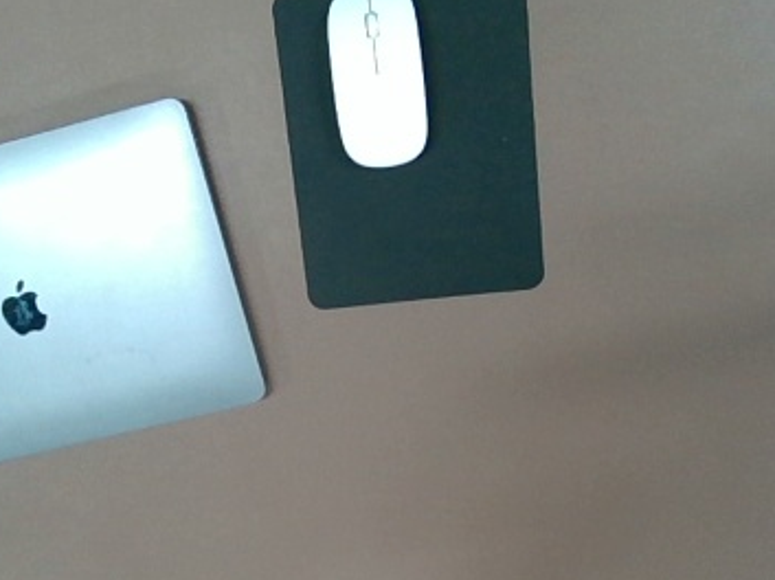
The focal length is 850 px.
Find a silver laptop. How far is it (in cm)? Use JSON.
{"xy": [16, 299], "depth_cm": 59.8}
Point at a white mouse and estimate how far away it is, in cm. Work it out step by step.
Location: (372, 25)
Opposite edges: (332, 80), (423, 69)
Size in the image = √((423 − 332)² + (80 − 69)²) = 92 px
True size ≈ 5.9 cm
Distance from the camera = focal length × true size / size in the image = 850 × 5.9 / 92 = 54.5 cm
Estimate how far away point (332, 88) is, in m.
0.564
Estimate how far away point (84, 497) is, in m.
0.640
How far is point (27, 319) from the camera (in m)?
0.601
